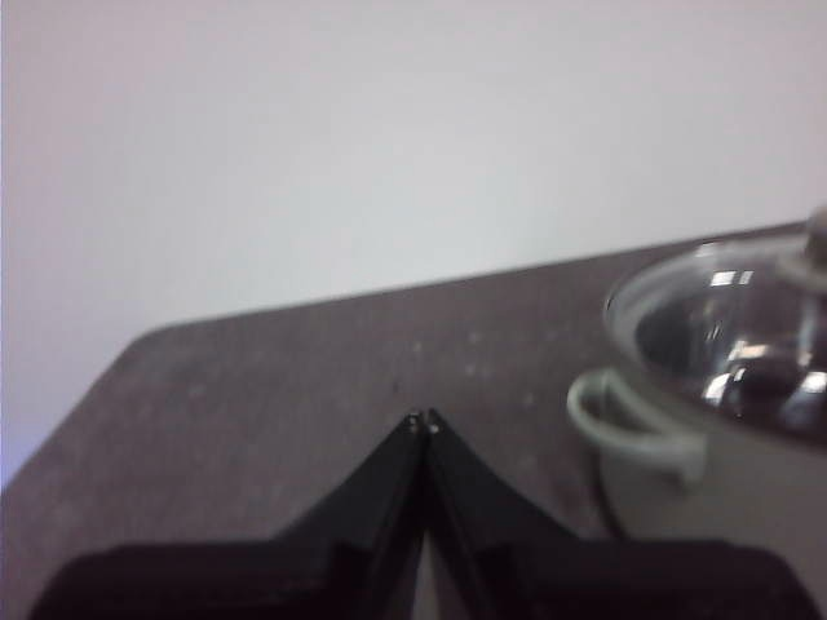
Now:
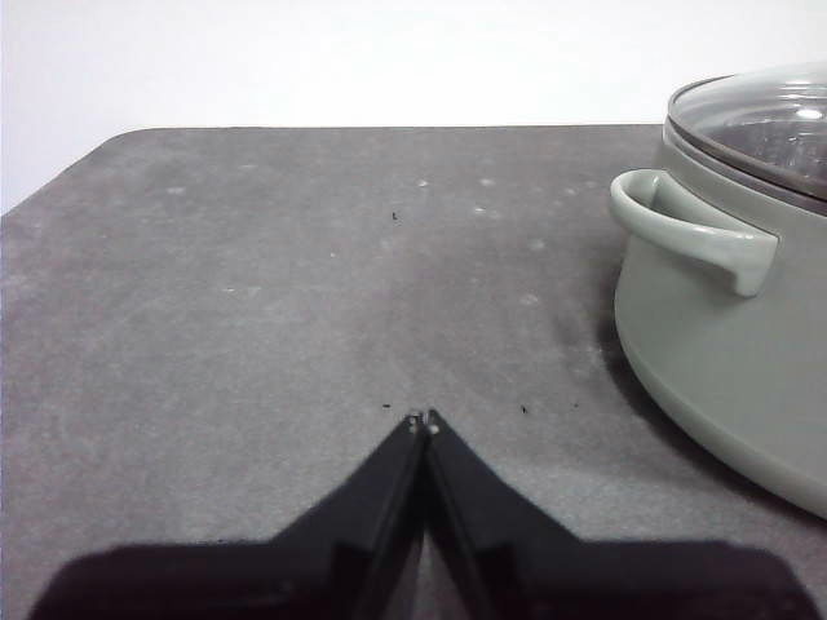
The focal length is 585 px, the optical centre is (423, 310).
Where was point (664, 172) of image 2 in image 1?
[612, 371]
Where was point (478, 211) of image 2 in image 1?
[470, 369]
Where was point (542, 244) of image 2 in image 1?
[531, 398]
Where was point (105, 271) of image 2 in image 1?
[142, 489]
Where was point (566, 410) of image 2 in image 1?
hidden
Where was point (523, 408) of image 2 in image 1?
hidden
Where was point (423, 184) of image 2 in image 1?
[417, 348]
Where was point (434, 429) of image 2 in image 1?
on the gripper
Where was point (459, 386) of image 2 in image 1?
hidden
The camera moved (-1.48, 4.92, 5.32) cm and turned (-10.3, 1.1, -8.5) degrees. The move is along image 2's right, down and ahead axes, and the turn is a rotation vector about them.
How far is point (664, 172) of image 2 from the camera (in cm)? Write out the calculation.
Same point in image 1: (612, 371)
Lens distortion: small
With the camera's turn undone = (612, 371) rotated by (10.3, -1.1, 8.5) degrees = (595, 292)
Shift in y = 292 − 172 = 120 px
Pixels from centre = 292 − 310 = -18 px
Depth = (focal length × move down − pixels from centre × move ahead) / shift = (585 × 4.92 − (-18) × 5.32) / 120 = (2878.2 − (-95.76)) / 120 = 2973.96 / 120 = 24.8 cm
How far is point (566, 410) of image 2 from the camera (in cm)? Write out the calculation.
Same point in image 1: hidden, so can't triangulate
Estimated depth ≈ 29.6 cm
